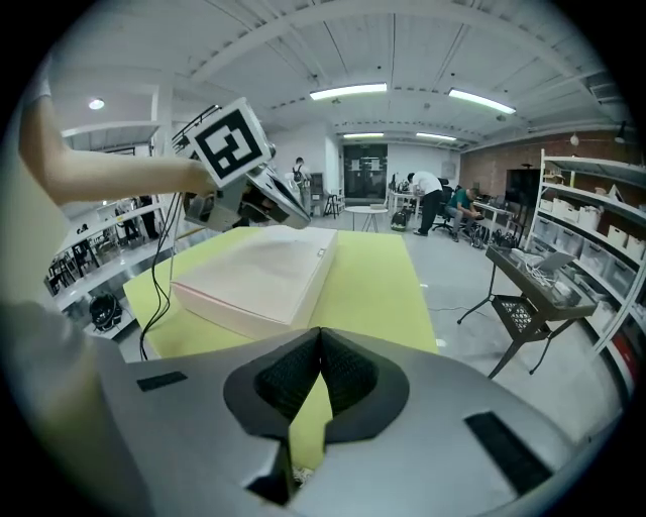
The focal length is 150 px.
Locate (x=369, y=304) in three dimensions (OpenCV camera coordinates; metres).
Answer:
(0.083, 0.087, 0.254)

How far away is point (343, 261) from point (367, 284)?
0.110 metres

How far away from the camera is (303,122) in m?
3.572

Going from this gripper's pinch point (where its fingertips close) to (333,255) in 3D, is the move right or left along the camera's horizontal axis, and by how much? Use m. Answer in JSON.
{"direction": "right", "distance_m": 0.038}

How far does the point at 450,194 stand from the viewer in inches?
116.25

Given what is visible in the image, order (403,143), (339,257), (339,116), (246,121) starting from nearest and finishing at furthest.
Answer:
1. (246,121)
2. (339,257)
3. (339,116)
4. (403,143)

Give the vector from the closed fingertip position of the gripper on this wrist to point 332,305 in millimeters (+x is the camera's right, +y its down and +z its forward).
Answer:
(25, 36, 153)

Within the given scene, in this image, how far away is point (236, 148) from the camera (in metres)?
0.118

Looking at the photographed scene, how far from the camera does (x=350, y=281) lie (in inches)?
12.54

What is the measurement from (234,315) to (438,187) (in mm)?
3260

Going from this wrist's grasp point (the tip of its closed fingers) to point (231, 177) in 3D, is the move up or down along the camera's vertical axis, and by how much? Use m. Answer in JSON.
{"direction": "up", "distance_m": 0.133}

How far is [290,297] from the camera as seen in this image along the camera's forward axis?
0.198 m

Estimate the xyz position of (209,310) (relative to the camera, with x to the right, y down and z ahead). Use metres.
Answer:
(-0.178, 0.087, 0.200)

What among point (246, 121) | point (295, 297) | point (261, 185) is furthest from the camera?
point (295, 297)

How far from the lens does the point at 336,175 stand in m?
4.909

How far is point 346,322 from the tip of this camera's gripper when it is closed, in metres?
0.136

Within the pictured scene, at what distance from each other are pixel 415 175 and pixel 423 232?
117.2cm

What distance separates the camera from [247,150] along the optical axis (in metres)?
0.123

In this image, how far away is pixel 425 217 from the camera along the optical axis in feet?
8.574

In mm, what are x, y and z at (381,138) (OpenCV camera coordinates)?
(2060, -4100, 4405)

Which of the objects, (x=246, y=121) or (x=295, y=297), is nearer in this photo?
(x=246, y=121)

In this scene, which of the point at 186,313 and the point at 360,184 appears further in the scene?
the point at 360,184

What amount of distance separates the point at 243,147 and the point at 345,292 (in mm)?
273

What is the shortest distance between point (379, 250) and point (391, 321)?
258 mm

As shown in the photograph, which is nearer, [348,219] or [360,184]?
[348,219]

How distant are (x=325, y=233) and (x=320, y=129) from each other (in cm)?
473.8

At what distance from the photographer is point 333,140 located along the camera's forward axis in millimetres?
4268
